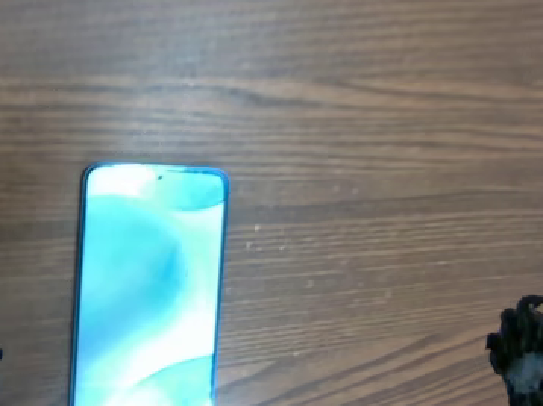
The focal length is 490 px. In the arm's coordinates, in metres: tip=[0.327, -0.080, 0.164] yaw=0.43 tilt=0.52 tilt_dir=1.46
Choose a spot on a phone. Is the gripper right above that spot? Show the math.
Phone: pixel (155, 205)
Going straight down, the gripper lands at: (139, 220)
Gap right in the picture: about 0.008 m
Gap up in the picture: about 0.008 m
Picture right, in the arm's axes = (cos(yaw), sin(yaw)) = (cos(0.43), sin(0.43)) = (0.909, 0.417)
Picture up, in the arm's axes = (-sin(yaw), cos(yaw)) = (-0.417, 0.909)
Move = gap right * picture right + gap up * picture up = 0.008 * (0.909, 0.417) + 0.008 * (-0.417, 0.909) = (0.004, 0.011) m
Goal = tip + move = (0.327, -0.080) + (0.004, 0.011) = (0.331, -0.069) m
Length of the move = sqrt(0.004^2 + 0.011^2) = 0.012 m
Lined up (within 0.02 m)? 0.012 < 0.02, so yes
